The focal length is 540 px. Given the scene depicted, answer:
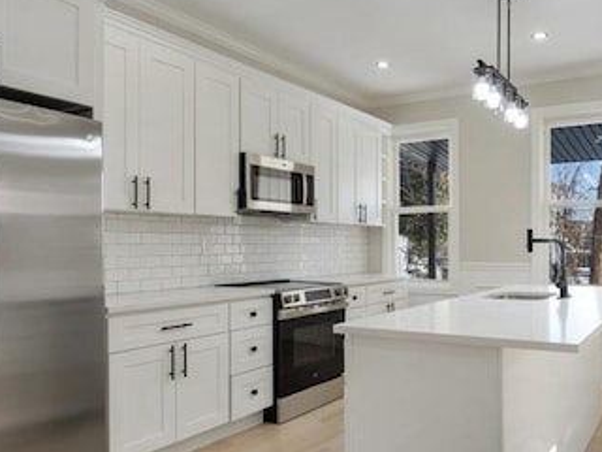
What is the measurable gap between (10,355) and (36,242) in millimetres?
463

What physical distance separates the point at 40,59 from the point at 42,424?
1607mm

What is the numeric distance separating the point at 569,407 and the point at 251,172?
2.57 meters

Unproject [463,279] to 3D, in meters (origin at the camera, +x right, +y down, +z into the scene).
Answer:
(1.61, 0.53, 5.04)

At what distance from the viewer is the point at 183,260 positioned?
12.8 ft

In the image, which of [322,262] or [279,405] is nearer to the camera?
[279,405]

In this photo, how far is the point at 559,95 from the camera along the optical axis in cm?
454

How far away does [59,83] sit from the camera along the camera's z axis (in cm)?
281

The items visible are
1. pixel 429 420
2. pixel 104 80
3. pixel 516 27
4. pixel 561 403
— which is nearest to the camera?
pixel 429 420

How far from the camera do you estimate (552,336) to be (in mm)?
1571

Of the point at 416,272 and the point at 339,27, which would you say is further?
the point at 416,272

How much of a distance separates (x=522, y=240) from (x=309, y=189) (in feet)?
6.63

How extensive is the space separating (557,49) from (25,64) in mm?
3514

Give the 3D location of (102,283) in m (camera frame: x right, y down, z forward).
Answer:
(-0.88, 0.27, 2.71)

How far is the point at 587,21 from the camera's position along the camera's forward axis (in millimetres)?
3464

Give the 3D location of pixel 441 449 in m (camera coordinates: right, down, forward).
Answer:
(0.48, 0.77, 1.75)

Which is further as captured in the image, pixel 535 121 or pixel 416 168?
pixel 416 168

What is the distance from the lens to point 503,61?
14.3 ft

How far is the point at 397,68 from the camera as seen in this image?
15.5 ft

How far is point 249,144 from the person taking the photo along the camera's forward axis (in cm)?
401

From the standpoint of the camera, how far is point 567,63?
426cm

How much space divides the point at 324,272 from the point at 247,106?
1.82 metres

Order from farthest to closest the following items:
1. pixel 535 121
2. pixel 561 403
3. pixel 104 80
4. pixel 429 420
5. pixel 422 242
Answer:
pixel 422 242 → pixel 535 121 → pixel 104 80 → pixel 561 403 → pixel 429 420
